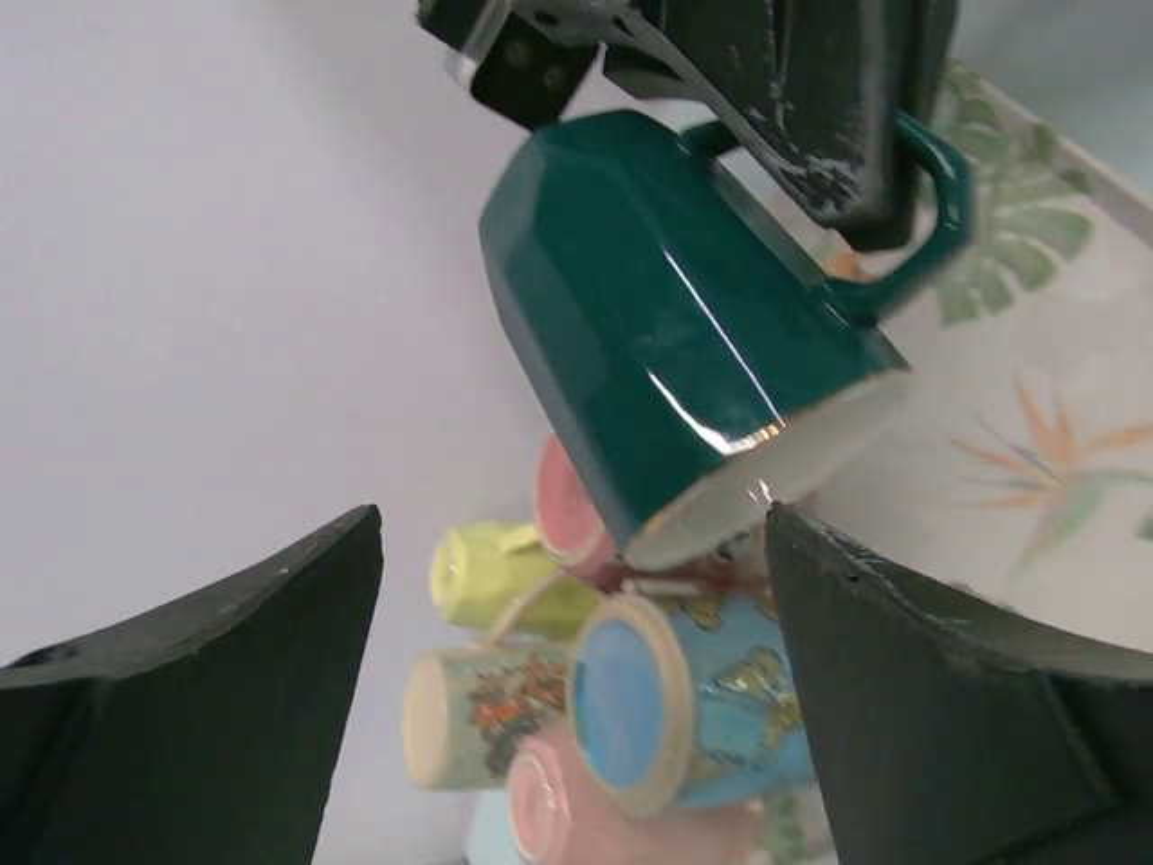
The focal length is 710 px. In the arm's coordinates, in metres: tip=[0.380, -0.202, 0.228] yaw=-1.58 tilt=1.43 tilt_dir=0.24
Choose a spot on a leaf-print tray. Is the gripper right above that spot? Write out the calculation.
Leaf-print tray: at (1006, 487)
Where the gripper would land: (648, 532)
Gap right in the picture ≈ -0.017 m (measured in the arm's xy plane; from this camera angle, the point appears right of the landing spot)
Gap up in the picture ≈ 0.047 m
Picture right, in the arm's axes = (cos(yaw), sin(yaw)) = (cos(-1.58), sin(-1.58)) = (-0.009, -1.000)
Picture up, in the arm's axes = (-sin(yaw), cos(yaw)) = (1.000, -0.009)
Move = gap right × picture right + gap up × picture up = -0.017 × (-0.009, -1.000) + 0.047 × (1.000, -0.009) = (0.047, 0.017) m
New position = tip + move = (0.380, -0.202) + (0.047, 0.017) = (0.427, -0.185) m
Length of the move = √(0.047² + 0.017²) = 0.050 m
Lined up (within 0.02 m)? 0.050 ≥ 0.02, so no
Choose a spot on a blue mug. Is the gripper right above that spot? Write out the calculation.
Blue mug: at (681, 694)
Where the gripper would land: (648, 532)
Gap right in the picture ≈ -0.088 m (measured in the arm's xy plane; from this camera angle, the point appears right of the landing spot)
Gap up in the picture ≈ -0.028 m
Picture right, in the arm's axes = (cos(yaw), sin(yaw)) = (cos(-1.58), sin(-1.58)) = (-0.009, -1.000)
Picture up, in the arm's axes = (-sin(yaw), cos(yaw)) = (1.000, -0.009)
Move = gap right × picture right + gap up × picture up = -0.088 × (-0.009, -1.000) + (-0.028) × (1.000, -0.009) = (-0.027, 0.088) m
New position = tip + move = (0.380, -0.202) + (-0.027, 0.088) = (0.353, -0.114) m
Length of the move = √((-0.027)² + 0.088²) = 0.092 m
Lined up (within 0.02 m)? 0.092 ≥ 0.02, so no
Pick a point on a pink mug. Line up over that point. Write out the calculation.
Pink mug: at (566, 824)
Where the gripper would land: (648, 532)
Gap right in the picture ≈ -0.181 m
Gap up in the picture ≈ -0.078 m
Picture right, in the arm's axes = (cos(yaw), sin(yaw)) = (cos(-1.58), sin(-1.58)) = (-0.009, -1.000)
Picture up, in the arm's axes = (-sin(yaw), cos(yaw)) = (1.000, -0.009)
Move = gap right × picture right + gap up × picture up = -0.181 × (-0.009, -1.000) + (-0.078) × (1.000, -0.009) = (-0.076, 0.182) m
New position = tip + move = (0.380, -0.202) + (-0.076, 0.182) = (0.304, -0.020) m
Length of the move = √((-0.076)² + 0.182²) = 0.197 m
Lined up before moving (within 0.02 m)? 0.197 ≥ 0.02, so no
